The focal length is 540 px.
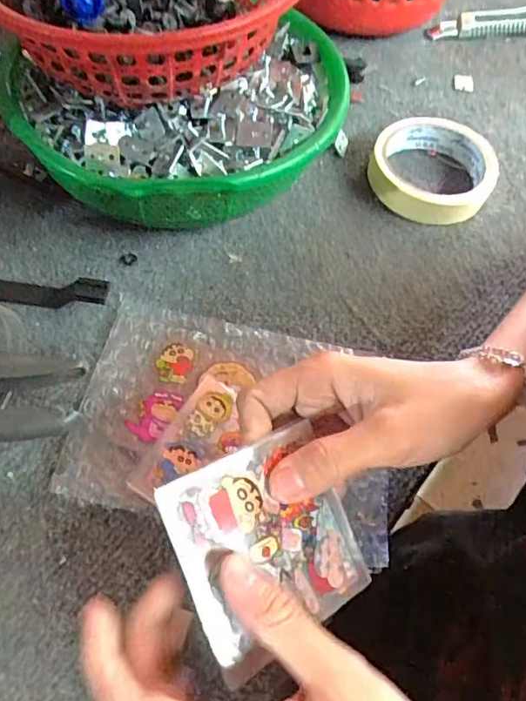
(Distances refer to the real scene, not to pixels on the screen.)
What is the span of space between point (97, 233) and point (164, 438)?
0.532 feet

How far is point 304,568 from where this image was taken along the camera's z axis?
230mm

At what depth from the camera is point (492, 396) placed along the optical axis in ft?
0.793

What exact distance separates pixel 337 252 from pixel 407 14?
0.927 feet

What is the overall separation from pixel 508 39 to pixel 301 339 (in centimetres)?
42.1

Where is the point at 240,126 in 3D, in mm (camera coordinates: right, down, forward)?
(-14, -140, 330)

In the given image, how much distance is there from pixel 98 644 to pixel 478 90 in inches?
20.56

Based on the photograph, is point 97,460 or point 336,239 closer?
point 97,460

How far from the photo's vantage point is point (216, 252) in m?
0.377

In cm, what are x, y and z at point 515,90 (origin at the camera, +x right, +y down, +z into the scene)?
(23.4, -24.2, 49.8)

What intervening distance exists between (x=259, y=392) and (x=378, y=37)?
44.7 centimetres

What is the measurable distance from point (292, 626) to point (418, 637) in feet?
0.667

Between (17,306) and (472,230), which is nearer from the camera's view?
(17,306)

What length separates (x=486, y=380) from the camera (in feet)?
0.812

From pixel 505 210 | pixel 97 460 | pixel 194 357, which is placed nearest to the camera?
pixel 97 460

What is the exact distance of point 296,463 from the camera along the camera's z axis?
227mm

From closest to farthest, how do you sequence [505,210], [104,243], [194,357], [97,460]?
1. [97,460]
2. [194,357]
3. [104,243]
4. [505,210]

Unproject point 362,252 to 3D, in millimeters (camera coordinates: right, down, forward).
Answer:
(71, -71, 390)

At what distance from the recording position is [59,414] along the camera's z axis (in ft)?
0.905

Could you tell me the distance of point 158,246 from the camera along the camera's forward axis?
0.375 meters

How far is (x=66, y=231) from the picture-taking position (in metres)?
0.374

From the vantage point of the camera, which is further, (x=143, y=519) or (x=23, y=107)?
(x=23, y=107)

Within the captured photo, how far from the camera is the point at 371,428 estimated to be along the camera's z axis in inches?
8.86
